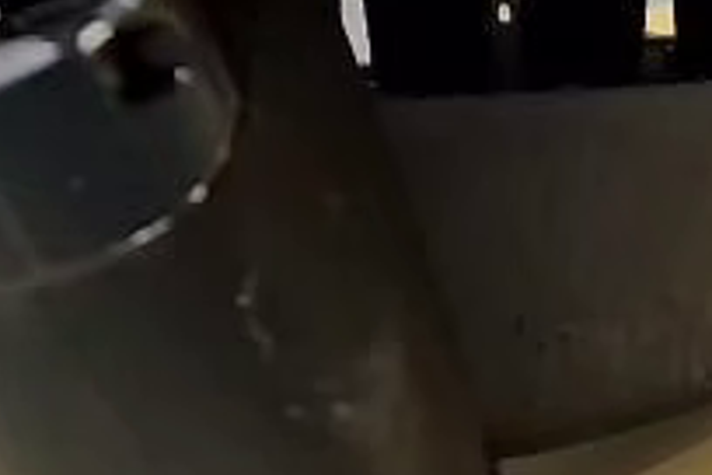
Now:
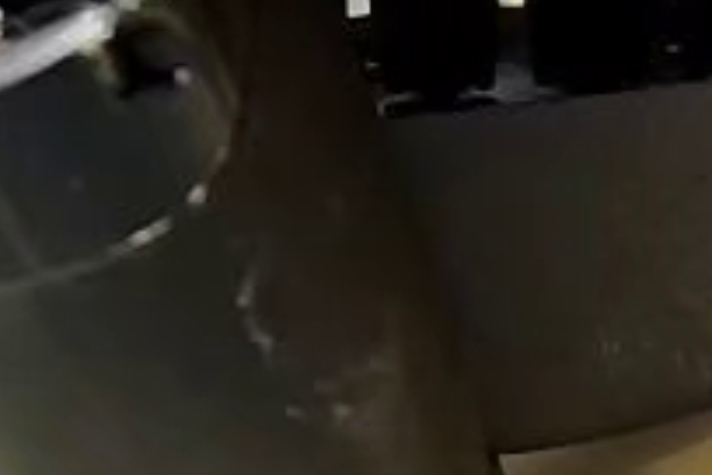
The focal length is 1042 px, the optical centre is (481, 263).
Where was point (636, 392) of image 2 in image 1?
on the gripper
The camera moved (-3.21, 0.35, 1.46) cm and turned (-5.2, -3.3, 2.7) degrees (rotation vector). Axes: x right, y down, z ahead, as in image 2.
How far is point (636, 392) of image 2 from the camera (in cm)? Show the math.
Match in image 1: it moves with the camera, so can't triangulate
Depth ≈ 8.9 cm
